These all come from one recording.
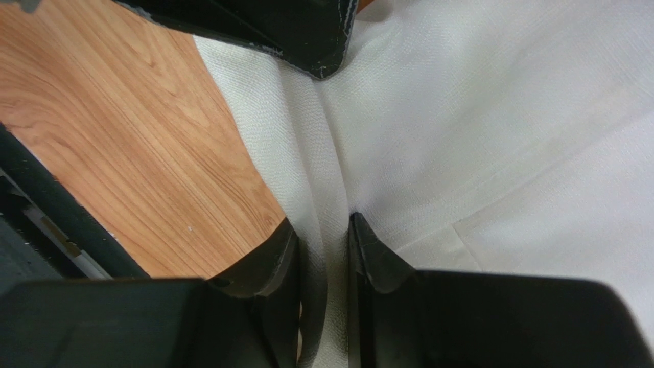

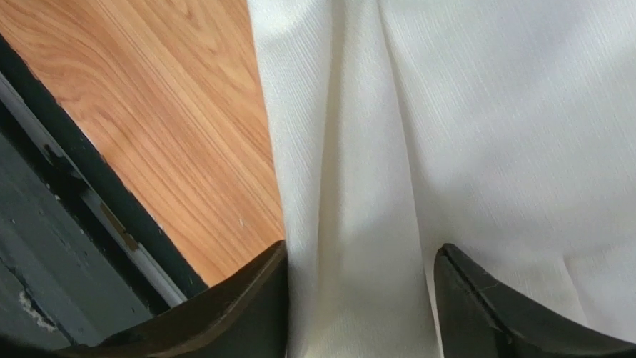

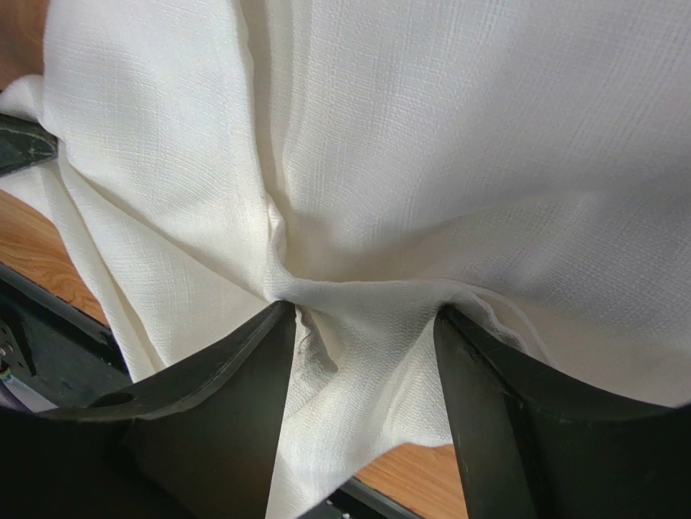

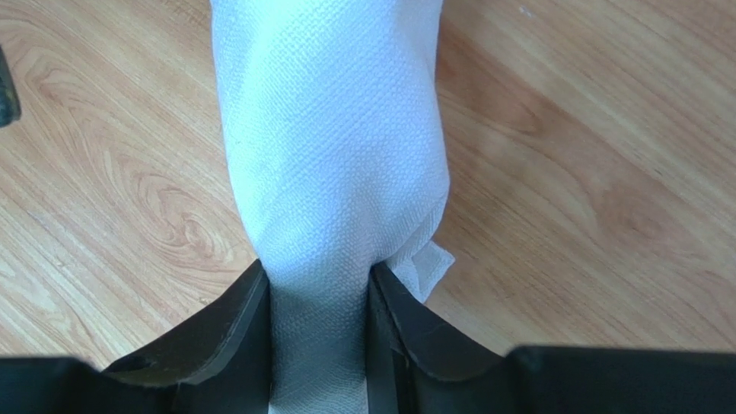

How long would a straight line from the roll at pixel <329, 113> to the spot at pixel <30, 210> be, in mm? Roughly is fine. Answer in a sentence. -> I get 166 millimetres.
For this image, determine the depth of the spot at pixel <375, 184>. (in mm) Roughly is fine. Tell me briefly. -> Somewhere near 111 millimetres.
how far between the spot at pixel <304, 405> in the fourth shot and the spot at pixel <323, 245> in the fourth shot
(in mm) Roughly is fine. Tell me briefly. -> Roughly 43 millimetres.
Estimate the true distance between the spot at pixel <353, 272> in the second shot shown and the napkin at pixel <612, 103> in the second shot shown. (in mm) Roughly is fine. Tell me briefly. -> About 87 millimetres.
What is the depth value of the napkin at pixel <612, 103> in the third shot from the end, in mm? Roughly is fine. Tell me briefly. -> About 115 millimetres from the camera.
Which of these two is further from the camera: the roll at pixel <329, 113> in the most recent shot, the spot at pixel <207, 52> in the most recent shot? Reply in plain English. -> Farther: the spot at pixel <207, 52> in the most recent shot
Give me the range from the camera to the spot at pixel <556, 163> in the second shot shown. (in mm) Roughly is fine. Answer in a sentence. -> I'd say 123 millimetres.
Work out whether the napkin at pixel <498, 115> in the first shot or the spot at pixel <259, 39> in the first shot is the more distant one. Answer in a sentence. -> The napkin at pixel <498, 115> in the first shot is further away.
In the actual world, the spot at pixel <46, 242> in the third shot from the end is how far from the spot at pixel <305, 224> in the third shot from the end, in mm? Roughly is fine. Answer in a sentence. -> They're about 173 millimetres apart.
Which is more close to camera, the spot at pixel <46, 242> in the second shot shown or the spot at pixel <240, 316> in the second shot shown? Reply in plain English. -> Going with the spot at pixel <240, 316> in the second shot shown.
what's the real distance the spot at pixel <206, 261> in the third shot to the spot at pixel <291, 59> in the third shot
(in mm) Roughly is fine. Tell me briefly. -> About 80 millimetres, straight-line.
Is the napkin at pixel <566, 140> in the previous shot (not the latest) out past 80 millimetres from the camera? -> Yes
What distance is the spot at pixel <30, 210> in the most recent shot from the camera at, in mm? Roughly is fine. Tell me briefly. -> About 195 millimetres from the camera.
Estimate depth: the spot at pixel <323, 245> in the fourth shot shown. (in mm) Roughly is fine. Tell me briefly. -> Roughly 110 millimetres from the viewpoint.
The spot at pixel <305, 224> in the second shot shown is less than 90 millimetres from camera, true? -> No
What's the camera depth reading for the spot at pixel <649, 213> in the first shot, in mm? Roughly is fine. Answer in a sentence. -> I'd say 142 millimetres.
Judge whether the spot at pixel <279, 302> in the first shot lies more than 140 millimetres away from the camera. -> No
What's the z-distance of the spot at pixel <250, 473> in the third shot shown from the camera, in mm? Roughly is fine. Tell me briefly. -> 97 millimetres from the camera.
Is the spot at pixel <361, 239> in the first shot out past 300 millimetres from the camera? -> No
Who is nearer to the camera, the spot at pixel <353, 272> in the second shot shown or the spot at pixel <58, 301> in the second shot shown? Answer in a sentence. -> Pretty sure it's the spot at pixel <353, 272> in the second shot shown.
